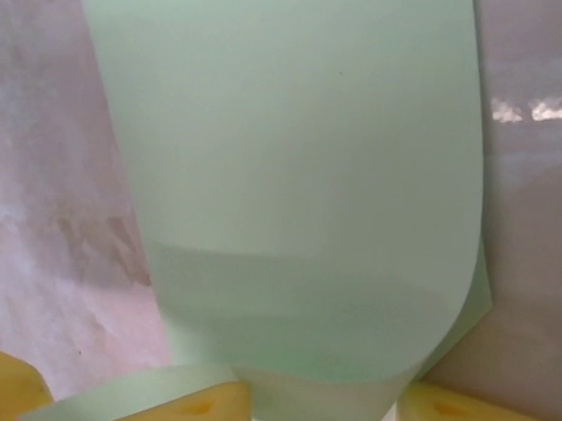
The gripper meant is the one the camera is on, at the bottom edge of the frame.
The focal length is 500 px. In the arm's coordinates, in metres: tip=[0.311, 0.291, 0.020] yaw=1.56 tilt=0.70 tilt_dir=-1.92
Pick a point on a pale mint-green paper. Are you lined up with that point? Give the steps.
Pale mint-green paper: at (286, 52)
Going straight down, the gripper lands at: (356, 381)
Offset right in the image ~ -0.015 m
Offset up in the image ~ 0.065 m
Image right, in the arm's axes = (cos(yaw), sin(yaw)) = (cos(1.56), sin(1.56)) = (0.011, 1.000)
Image up, in the arm's axes = (-sin(yaw), cos(yaw)) = (-1.000, 0.011)
Move = offset right * image right + offset up * image up = -0.015 * (0.011, 1.000) + 0.065 * (-1.000, 0.011) = (-0.065, -0.014) m
Target = tip + move = (0.311, 0.291) + (-0.065, -0.014) = (0.246, 0.277) m
Distance to move = sqrt((-0.065)**2 + (-0.014)**2) = 0.066 m
Lined up (within 0.02 m)? 0.066 >= 0.02, so no
